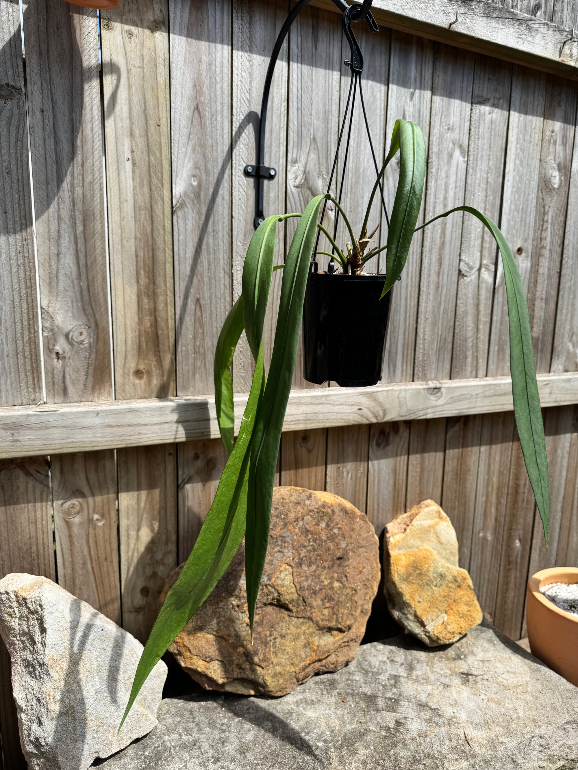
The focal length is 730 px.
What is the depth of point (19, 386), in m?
1.17
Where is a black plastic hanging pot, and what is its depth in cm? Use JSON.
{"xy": [344, 329], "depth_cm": 105.2}
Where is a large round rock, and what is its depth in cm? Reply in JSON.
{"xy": [287, 600], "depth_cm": 126.7}
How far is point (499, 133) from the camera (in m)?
1.49
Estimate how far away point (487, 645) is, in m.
1.46
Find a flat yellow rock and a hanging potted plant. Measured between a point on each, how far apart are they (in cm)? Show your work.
Flat yellow rock: pixel (429, 576), depth: about 143.8 cm
Hanging potted plant: pixel (273, 388), depth: about 85.6 cm
Gap across the image: about 47.8 cm
Depth gap = 143.8 - 85.6 = 58.2 cm
Total distance = sqrt(gap across the image^2 + depth gap^2) = sqrt(47.8^2 + 58.2^2) = 75.3 cm
